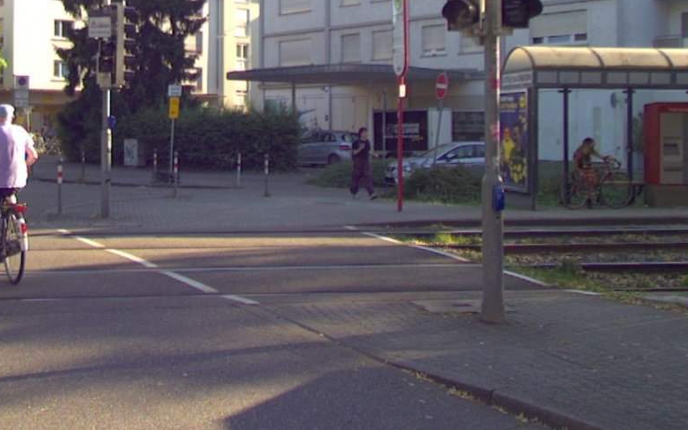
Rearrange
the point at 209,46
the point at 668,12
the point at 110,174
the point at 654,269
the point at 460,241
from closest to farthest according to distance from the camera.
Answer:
the point at 654,269 → the point at 460,241 → the point at 110,174 → the point at 668,12 → the point at 209,46

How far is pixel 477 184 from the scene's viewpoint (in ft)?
68.1

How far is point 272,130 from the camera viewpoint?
32.7 metres

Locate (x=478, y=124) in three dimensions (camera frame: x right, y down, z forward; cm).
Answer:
(596, -410, 4247)

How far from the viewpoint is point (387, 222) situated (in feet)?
47.9

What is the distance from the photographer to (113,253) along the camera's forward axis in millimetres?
10398

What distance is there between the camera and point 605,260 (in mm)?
12347

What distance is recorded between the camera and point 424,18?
43.7 m

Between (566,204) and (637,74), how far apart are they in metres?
2.77

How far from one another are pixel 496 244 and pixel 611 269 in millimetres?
1802

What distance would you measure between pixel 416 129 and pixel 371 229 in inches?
1016

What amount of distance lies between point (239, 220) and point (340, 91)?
110 feet

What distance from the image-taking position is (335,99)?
1884 inches

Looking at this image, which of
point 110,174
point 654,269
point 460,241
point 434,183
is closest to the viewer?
point 654,269

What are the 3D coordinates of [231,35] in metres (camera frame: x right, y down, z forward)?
(-8.78, -13.72, 68.92)

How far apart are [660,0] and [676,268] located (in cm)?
3091

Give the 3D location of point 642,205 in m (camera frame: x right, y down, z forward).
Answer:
(5.57, -0.26, 18.59)

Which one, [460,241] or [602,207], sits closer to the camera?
[460,241]

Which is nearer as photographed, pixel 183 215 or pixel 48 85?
pixel 183 215

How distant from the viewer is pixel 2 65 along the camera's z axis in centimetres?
5241

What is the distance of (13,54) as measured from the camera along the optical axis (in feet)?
181

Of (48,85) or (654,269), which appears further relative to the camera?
(48,85)

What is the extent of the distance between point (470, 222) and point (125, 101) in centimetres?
2371
